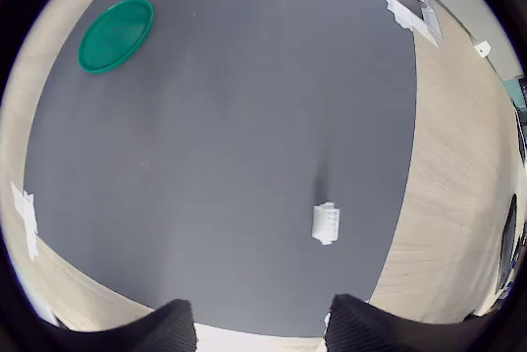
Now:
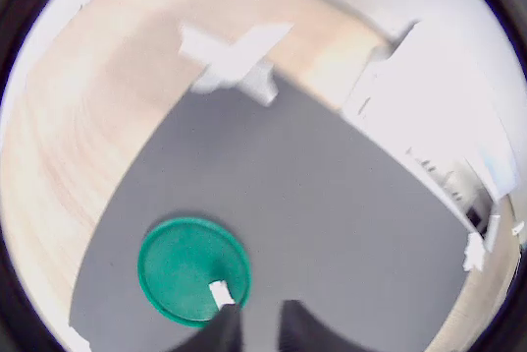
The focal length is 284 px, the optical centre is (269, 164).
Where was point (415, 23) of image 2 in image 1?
out of view
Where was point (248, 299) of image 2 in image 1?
[150, 32]
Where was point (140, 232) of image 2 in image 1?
[85, 32]
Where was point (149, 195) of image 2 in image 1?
[93, 12]
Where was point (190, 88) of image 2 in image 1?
out of view
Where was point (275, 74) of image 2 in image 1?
out of view
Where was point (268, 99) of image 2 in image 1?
out of view
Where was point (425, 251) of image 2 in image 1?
out of view
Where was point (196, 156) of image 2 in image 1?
out of view
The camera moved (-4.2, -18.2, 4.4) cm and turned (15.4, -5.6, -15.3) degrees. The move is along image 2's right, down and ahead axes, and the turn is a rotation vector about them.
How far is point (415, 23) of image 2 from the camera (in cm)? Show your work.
In image 1: out of view, so can't triangulate
Estimated depth ≈ 20.5 cm
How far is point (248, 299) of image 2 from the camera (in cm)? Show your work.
In image 1: (150, 32)
Lens distortion: too large to triangulate
Estimated depth ≈ 18.3 cm
